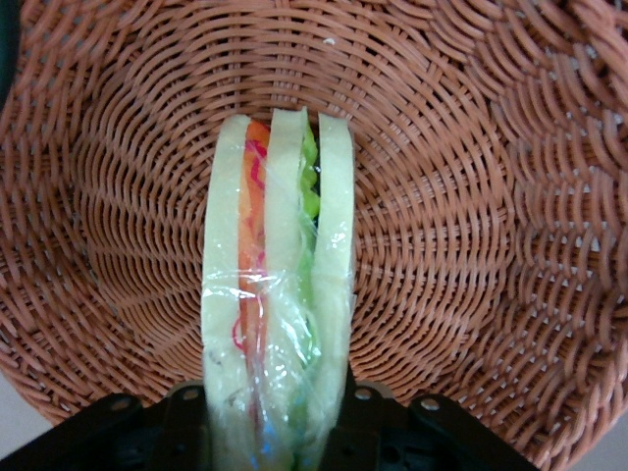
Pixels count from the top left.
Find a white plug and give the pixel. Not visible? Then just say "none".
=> none
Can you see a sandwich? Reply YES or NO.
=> YES
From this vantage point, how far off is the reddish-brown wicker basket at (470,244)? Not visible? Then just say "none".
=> 0.167 m
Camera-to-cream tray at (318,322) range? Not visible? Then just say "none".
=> none
